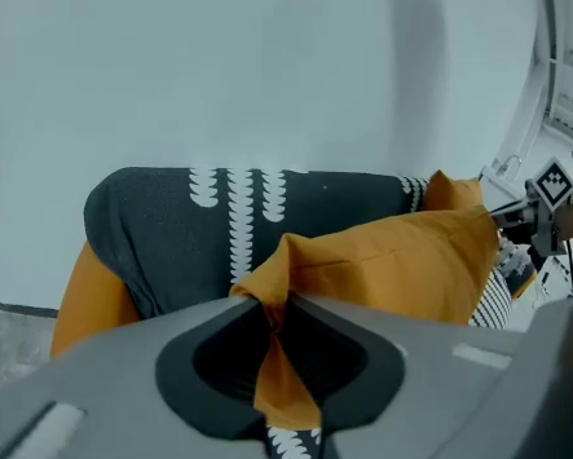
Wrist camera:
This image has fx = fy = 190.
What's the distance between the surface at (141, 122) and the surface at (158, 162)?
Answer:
approximately 8.3 cm
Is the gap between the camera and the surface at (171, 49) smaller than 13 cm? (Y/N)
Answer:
N
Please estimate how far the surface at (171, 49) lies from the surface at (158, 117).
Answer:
approximately 12.2 cm
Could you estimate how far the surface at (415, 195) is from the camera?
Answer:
approximately 50.0 cm
